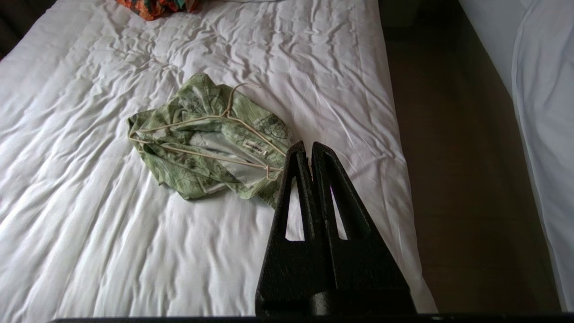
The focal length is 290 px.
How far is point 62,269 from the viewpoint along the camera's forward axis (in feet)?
1.717

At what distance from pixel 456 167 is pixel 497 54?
1.698 feet

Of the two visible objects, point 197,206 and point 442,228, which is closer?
point 197,206

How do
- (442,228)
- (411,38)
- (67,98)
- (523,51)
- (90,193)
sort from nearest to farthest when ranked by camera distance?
(90,193) < (67,98) < (523,51) < (442,228) < (411,38)

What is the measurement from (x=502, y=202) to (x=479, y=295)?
1.466 feet

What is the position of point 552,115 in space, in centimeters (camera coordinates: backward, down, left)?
(-81.3, -13.1, -74.7)

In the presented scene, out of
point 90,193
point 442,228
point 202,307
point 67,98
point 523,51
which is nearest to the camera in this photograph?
point 202,307

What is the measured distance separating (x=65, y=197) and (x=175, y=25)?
2.088 ft

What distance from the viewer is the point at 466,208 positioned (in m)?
1.277

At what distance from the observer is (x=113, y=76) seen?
2.671 ft

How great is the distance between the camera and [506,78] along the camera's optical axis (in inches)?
43.23

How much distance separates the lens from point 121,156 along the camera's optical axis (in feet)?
2.177

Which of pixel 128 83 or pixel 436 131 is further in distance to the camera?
pixel 436 131

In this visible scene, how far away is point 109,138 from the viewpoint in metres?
0.694

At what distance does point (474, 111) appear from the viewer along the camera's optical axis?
151.3 cm

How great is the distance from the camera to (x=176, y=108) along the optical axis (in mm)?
678

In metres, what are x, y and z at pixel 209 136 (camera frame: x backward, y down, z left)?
(-0.646, -0.058, 0.174)

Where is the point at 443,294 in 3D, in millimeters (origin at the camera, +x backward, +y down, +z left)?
(-1090, 500, -589)

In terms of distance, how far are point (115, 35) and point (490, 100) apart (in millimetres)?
1549

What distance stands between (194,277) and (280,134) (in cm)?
32.5

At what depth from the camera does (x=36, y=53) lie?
2.845ft

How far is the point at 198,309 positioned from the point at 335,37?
0.799 metres

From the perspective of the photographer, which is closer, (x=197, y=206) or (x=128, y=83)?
(x=197, y=206)
